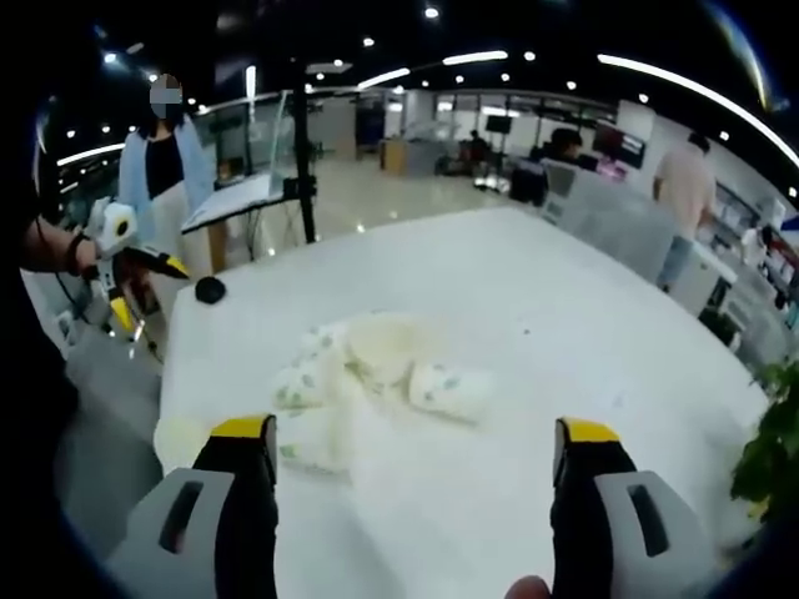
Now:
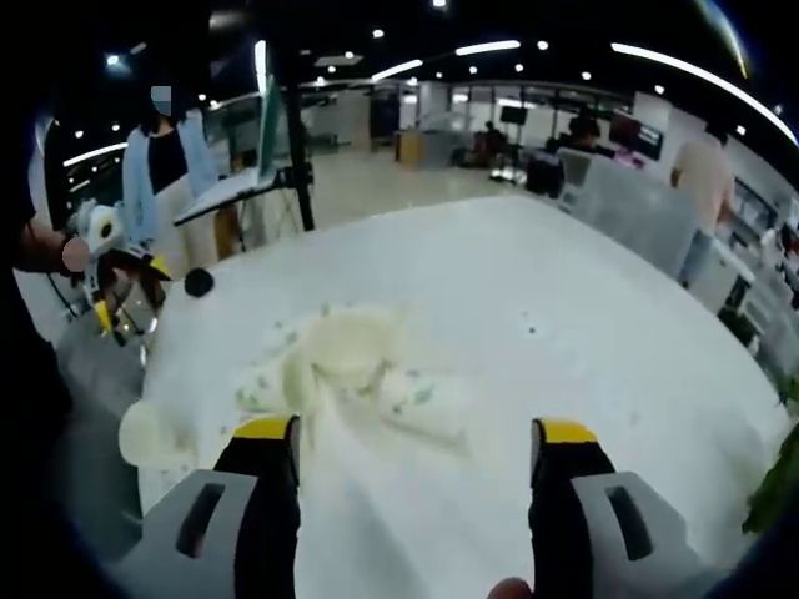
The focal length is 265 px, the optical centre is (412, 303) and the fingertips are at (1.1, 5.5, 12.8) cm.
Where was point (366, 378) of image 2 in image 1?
[399, 372]
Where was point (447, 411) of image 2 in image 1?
[471, 396]
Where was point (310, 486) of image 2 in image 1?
[351, 471]
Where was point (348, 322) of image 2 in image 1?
[384, 324]
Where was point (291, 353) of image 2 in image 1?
[330, 354]
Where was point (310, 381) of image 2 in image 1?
[343, 378]
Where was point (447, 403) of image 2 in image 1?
[474, 391]
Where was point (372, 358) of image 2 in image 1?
[404, 356]
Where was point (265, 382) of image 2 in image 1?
[309, 381]
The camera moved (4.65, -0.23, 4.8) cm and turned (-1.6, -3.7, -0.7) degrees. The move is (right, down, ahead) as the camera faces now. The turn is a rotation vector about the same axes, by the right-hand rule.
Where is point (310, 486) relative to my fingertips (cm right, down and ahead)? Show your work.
In image 1: (351, 471)
Lens distortion: too large to triangulate
Estimated depth ≈ 18.8 cm
Right of the camera ≈ -9.5 cm
Down from the camera ≈ 16.9 cm
Offset = (right, down, depth) − fingertips = (-9.5, 16.9, 18.8) − (1.1, 5.5, 12.8) = (-10.6, 11.4, 6.0) cm
Is that point where the fingertips would close? no
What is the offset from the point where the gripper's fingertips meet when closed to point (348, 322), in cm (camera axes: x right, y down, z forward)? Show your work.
In image 1: (384, 324)
Lens distortion: small
Without the rotation = (384, 324) rotated by (1.6, 3.7, 0.7) degrees = (401, 316)
Parallax in x = 401 − 348 = 53 px
Pixels from centre = 401 − 412 = -11 px
Depth = (focal length × move right − pixels from centre × move ahead) / parallax = (265 × 4.65 − (-11) × 4.8) / 53 = (1232.25 − (-52.8)) / 53 = 1285.05 / 53 = 24.2 cm
Right of the camera ≈ -6.0 cm
Down from the camera ≈ 1.8 cm
Offset = (right, down, depth) − fingertips = (-6.0, 1.8, 24.2) − (1.1, 5.5, 12.8) = (-7.1, -3.7, 11.4) cm
Is that point where the fingertips would close? no
